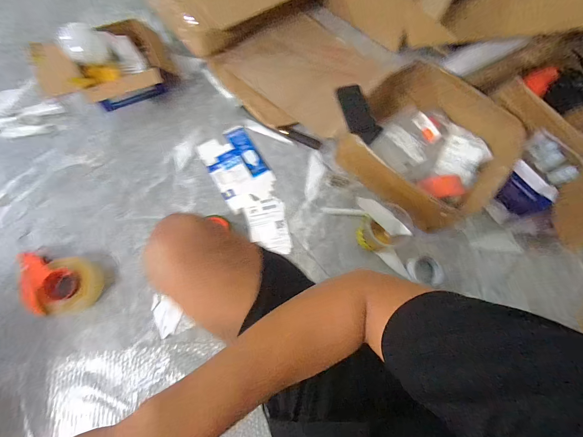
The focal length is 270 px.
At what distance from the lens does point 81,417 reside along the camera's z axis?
61.3 centimetres

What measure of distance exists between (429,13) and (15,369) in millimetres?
1405

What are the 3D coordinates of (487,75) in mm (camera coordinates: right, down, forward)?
(627, -457, 865)

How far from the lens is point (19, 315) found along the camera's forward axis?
2.221 feet

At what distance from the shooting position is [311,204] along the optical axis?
0.793 m

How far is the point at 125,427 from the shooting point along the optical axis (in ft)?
0.663

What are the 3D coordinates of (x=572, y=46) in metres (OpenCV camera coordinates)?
(0.846, -0.518, 0.815)

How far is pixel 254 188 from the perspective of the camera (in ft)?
2.626

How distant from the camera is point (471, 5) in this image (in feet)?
2.251

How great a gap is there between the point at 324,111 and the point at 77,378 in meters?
0.975

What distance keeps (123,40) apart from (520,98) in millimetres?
1196

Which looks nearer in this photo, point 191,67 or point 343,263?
point 343,263

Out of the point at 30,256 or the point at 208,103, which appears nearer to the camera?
the point at 30,256

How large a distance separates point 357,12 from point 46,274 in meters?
1.204

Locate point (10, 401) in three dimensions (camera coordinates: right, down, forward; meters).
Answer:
(-0.642, 0.418, 0.618)

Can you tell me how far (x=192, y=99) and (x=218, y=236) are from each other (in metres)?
0.708

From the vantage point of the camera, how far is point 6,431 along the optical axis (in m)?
0.593

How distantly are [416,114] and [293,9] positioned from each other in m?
0.552

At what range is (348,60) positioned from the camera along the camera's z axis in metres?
0.933

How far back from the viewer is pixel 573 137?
75.7 centimetres

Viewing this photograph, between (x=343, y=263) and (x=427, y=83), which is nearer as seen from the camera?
(x=343, y=263)
